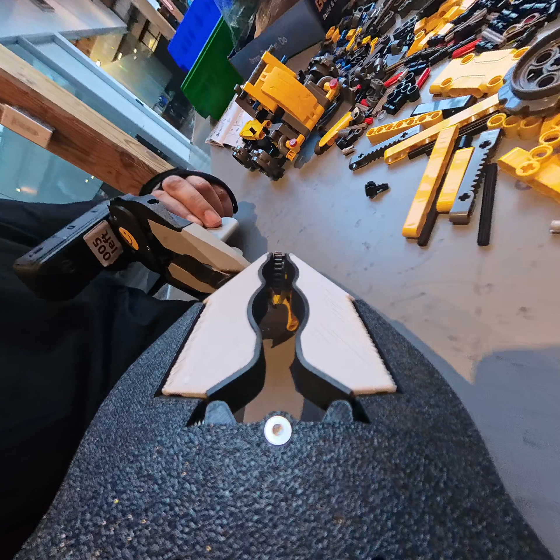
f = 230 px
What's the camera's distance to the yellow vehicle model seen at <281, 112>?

The yellow vehicle model seen at <281, 112> sits about 23.7 cm away.

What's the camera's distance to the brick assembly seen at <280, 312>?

The brick assembly seen at <280, 312> sits about 16.2 cm away.

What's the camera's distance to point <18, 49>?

Point <18, 49> sits about 301.6 cm away.

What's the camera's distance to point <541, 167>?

Point <541, 167> sits about 10.4 cm away.

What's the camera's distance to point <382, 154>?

Point <382, 154> sits about 18.2 cm away.

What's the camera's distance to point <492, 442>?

Point <492, 442> sits about 8.9 cm away.

